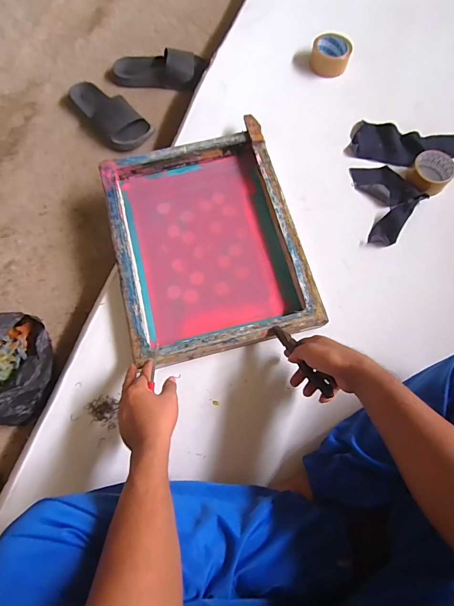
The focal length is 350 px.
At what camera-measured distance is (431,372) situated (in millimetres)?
512

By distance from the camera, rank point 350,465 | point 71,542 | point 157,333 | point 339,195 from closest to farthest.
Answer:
point 71,542, point 350,465, point 157,333, point 339,195

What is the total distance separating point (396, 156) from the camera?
78.2 cm

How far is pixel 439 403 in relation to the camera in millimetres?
472

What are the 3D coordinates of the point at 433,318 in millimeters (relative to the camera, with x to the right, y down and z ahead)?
(404, 31, 683)

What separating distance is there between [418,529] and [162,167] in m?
0.765

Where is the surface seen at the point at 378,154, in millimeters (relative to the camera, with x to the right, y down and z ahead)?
(346, -339, 796)

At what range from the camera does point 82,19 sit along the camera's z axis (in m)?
1.032

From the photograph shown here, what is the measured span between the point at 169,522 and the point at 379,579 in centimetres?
26.9

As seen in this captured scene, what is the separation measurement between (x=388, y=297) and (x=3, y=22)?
1.337 m

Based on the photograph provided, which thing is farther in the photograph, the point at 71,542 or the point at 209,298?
the point at 209,298

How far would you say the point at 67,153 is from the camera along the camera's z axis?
901 millimetres

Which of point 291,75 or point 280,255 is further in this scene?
point 291,75

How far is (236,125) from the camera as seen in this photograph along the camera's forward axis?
0.809 m

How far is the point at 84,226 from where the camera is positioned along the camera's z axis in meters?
0.826

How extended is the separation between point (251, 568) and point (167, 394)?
0.810ft

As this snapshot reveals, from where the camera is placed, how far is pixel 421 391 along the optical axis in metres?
0.500

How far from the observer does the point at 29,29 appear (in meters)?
1.032

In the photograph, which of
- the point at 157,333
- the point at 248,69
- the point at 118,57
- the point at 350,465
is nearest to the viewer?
the point at 350,465

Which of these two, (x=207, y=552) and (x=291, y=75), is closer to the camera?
(x=207, y=552)

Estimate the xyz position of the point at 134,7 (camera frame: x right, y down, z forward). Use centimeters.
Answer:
(-28.4, -90.4, 106.9)

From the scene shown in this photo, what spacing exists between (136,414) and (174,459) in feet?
0.480

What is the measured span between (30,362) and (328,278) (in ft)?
1.910
